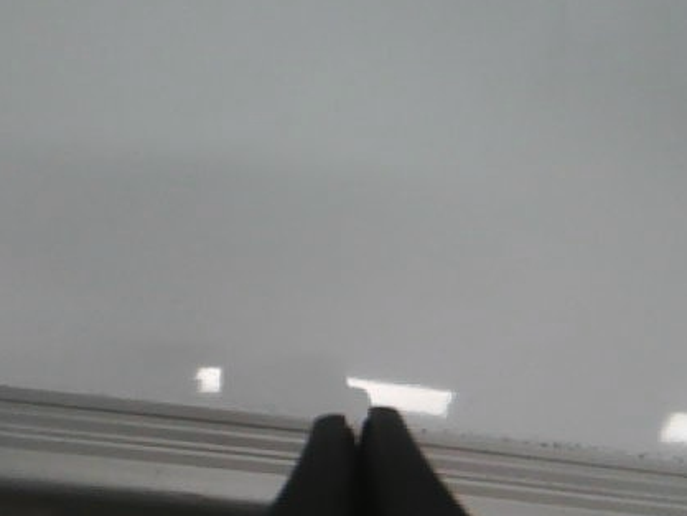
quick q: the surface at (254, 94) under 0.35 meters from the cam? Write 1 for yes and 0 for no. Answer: 1
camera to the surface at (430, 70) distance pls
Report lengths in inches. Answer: 7.5 inches.
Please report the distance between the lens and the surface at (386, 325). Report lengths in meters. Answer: 0.185 meters.
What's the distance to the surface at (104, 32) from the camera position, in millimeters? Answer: 183 millimeters.
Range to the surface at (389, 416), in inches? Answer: 4.4 inches.
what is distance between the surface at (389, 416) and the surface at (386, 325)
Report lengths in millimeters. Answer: 74 millimeters.
